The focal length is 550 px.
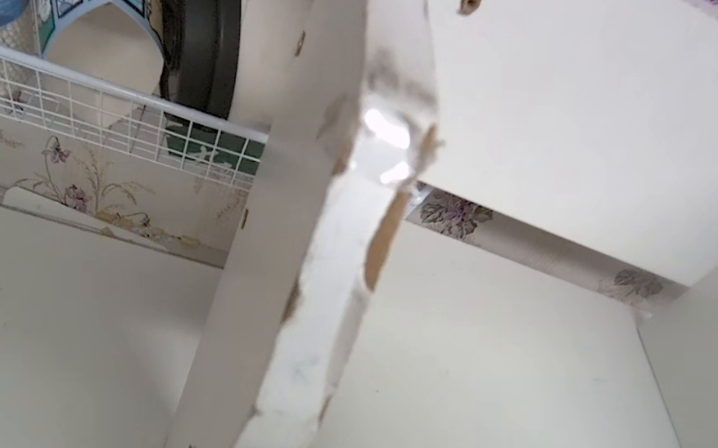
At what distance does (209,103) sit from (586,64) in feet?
0.477

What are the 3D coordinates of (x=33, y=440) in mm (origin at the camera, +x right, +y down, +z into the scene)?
(-224, 138, 343)

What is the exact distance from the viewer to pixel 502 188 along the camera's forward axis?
0.724 feet

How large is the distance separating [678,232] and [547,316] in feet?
0.188

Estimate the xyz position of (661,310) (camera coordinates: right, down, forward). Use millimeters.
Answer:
(137, 39, 262)

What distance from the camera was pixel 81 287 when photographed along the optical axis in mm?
439

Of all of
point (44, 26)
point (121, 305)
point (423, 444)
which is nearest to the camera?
point (423, 444)

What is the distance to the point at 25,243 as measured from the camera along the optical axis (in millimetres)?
443

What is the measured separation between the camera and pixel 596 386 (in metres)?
0.228

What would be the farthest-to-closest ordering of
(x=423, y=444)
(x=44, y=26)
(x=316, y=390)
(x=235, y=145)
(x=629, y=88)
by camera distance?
(x=235, y=145) > (x=44, y=26) > (x=629, y=88) > (x=423, y=444) > (x=316, y=390)

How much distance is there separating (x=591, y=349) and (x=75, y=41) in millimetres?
246

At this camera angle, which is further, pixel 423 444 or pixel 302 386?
pixel 423 444

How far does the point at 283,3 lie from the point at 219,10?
1.12 inches

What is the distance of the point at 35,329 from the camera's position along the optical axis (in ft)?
1.300

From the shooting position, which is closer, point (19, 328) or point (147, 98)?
point (147, 98)

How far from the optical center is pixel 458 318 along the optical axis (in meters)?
0.220

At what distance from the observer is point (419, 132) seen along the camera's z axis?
0.072 m

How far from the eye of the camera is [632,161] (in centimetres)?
21.3

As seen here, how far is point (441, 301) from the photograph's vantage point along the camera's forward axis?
223 mm

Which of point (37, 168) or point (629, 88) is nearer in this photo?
point (629, 88)

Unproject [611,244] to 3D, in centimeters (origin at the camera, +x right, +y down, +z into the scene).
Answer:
(10.2, 1.0, 23.7)

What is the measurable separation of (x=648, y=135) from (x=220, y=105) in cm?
16.5

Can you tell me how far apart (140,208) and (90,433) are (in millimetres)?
221
